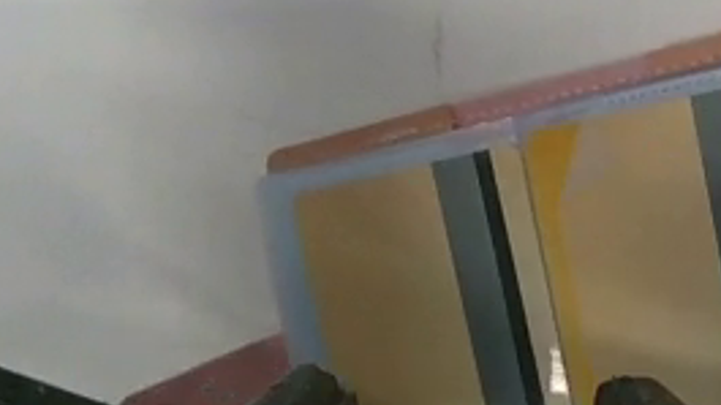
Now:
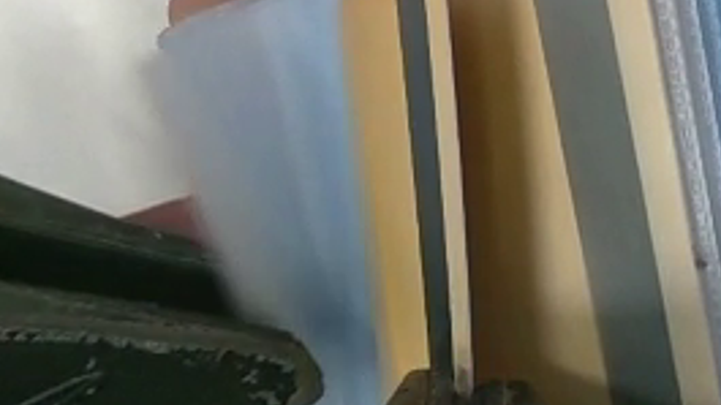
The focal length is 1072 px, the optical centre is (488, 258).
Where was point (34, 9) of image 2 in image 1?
[73, 148]
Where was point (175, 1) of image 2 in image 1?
[275, 155]
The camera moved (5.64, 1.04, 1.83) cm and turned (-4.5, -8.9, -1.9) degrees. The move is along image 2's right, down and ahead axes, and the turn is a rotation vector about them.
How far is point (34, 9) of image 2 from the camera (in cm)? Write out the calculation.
In image 1: (73, 148)
Lens distortion: small
Corrected for the turn = (73, 148) rotated by (4.5, 8.9, 1.9) degrees = (257, 58)
Shift in x = 257 - 34 = 223 px
Pixels from centre = 257 - 488 = -231 px
Depth = (focal length * move right - pixels from centre * move ahead) / shift = (1072 * 5.64 - (-231) * 1.83) / 223 = (6046.08 - (-422.73)) / 223 = 6468.81 / 223 = 29.0 cm
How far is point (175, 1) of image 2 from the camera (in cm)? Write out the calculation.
In image 1: (275, 155)
Lens distortion: small
Corrected for the turn = (275, 155) rotated by (4.5, 8.9, 1.9) degrees = (448, 67)
Shift in x = 448 - 175 = 273 px
Pixels from centre = 448 - 488 = -40 px
Depth = (focal length * move right - pixels from centre * move ahead) / shift = (1072 * 5.64 - (-40) * 1.83) / 273 = (6046.08 - (-73.2)) / 273 = 6119.28 / 273 = 22.4 cm
